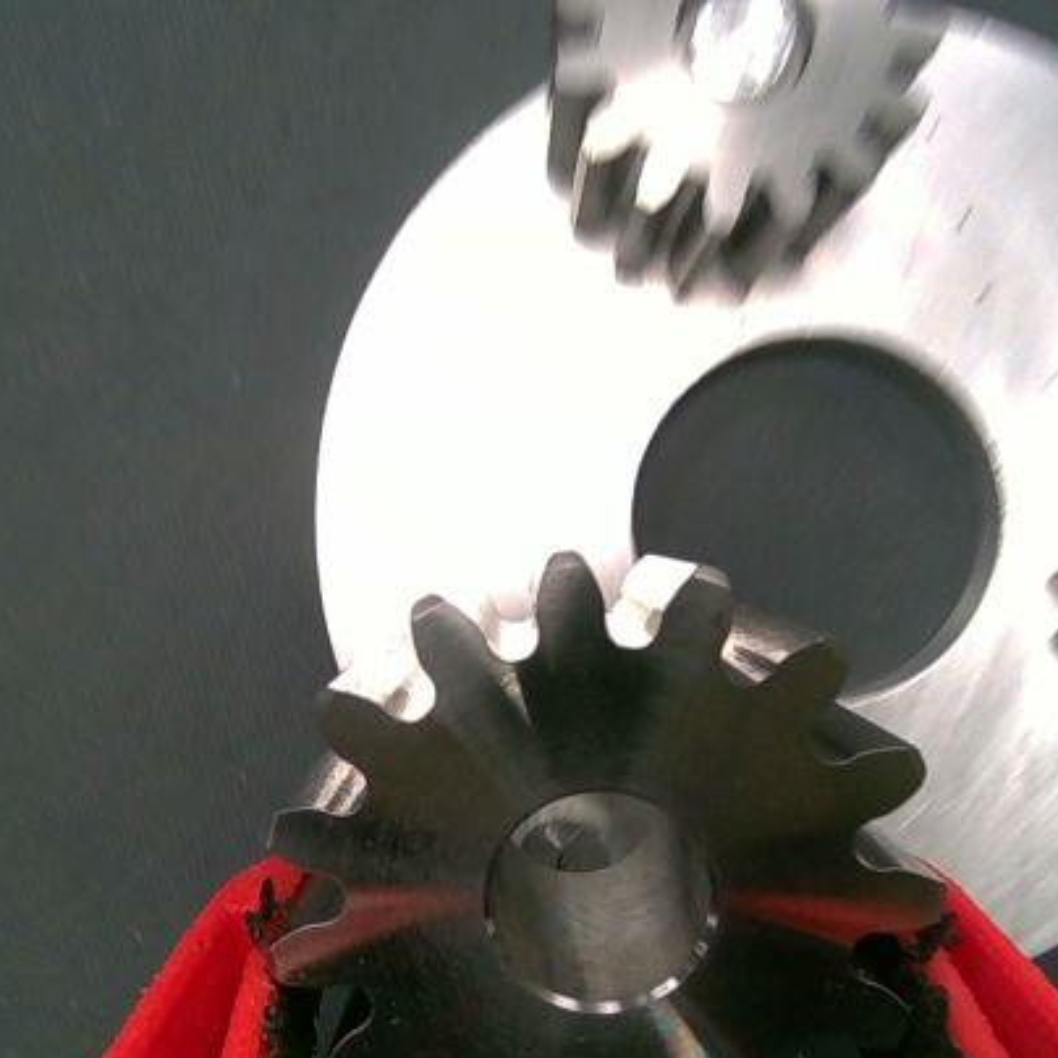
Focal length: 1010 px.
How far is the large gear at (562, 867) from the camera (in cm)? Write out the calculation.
True size ≈ 4.3 cm
Endpoints: (315, 787), (858, 963)
Apparent size = √((858 - 315)² + (963 - 787)²) = 571 px
Depth = focal length × true size / apparent size = 1010 × 4.3 / 571 = 7.6 cm
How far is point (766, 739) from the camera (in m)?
0.07
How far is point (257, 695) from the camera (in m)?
0.15
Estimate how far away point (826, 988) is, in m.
0.07
